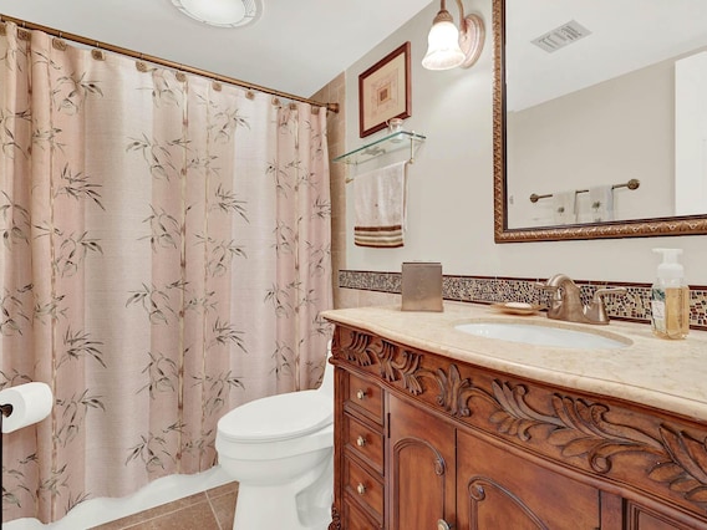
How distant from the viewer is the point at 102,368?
1582 mm

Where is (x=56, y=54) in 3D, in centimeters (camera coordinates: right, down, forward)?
(-126, -89, 150)

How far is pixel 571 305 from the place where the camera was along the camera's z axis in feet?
3.23

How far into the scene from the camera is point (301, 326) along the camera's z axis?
2043 millimetres

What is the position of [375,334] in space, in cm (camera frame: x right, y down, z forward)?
(6, 19, 95)

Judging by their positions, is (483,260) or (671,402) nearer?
(671,402)

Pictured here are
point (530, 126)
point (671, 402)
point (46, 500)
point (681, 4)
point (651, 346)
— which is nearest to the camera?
point (671, 402)

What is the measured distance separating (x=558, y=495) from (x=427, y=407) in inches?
11.2

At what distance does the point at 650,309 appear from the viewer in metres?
0.90

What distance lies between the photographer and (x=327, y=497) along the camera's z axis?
1552 mm

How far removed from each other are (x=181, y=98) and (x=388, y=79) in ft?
3.43

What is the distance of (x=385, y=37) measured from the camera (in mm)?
1781

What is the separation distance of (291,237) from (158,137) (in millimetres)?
809

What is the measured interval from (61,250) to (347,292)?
4.51 feet

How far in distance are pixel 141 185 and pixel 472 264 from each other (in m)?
1.53

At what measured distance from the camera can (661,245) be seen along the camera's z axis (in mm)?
884

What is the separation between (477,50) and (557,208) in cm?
70

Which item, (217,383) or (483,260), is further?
(217,383)

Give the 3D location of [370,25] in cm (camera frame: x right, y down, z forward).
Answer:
(8, -116, 169)

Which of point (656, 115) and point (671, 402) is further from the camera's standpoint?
point (656, 115)

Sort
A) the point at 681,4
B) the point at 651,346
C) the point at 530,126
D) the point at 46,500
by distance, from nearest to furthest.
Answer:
the point at 651,346 < the point at 681,4 < the point at 530,126 < the point at 46,500

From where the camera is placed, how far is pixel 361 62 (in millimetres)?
1968

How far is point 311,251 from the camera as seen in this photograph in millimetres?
2106
